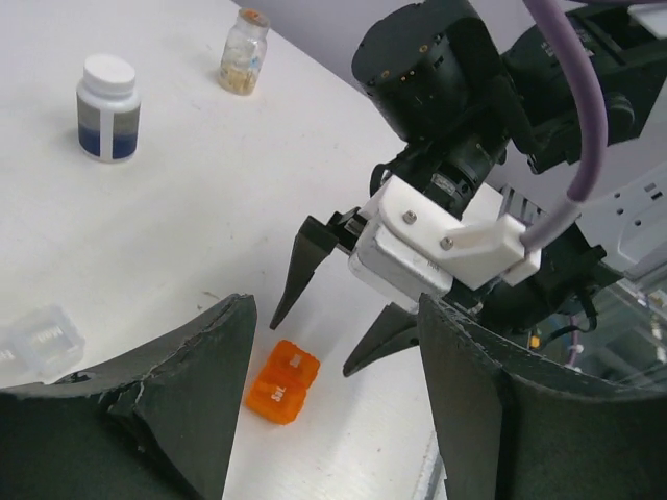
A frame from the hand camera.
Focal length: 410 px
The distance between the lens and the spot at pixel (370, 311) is 42.0 centimetres.
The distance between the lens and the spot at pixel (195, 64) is 55.0 centimetres.
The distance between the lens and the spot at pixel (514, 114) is 22.7 centimetres.
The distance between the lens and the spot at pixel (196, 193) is 41.6 centimetres.
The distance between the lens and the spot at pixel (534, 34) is 24.7 centimetres.
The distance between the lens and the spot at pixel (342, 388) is 35.5 centimetres.
